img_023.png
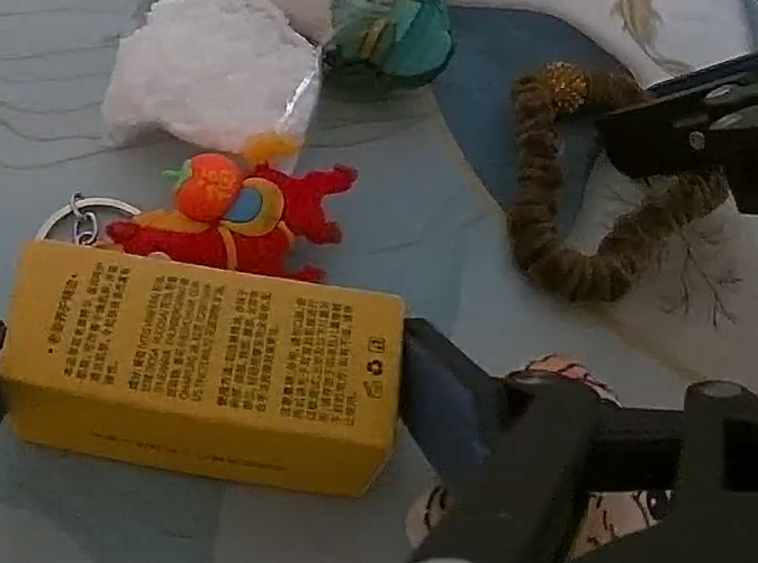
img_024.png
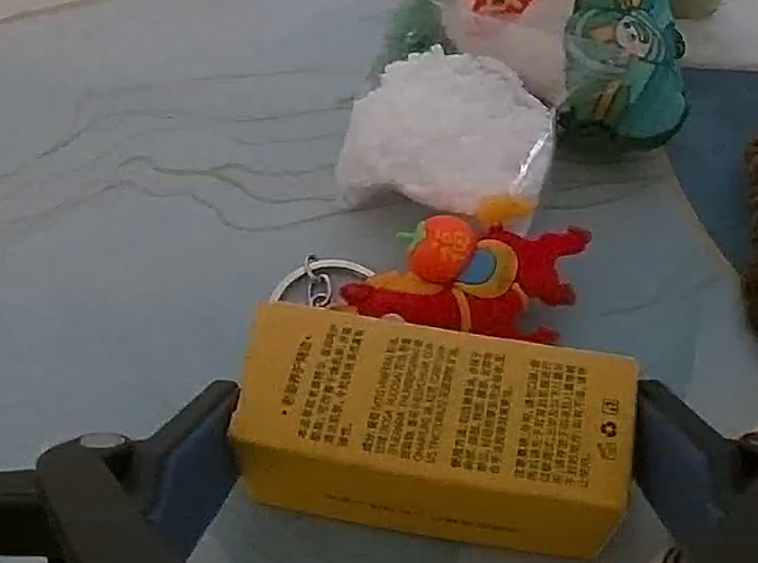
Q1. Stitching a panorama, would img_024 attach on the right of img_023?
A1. no

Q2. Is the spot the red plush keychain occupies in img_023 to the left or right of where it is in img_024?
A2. left

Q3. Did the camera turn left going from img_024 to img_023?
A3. no

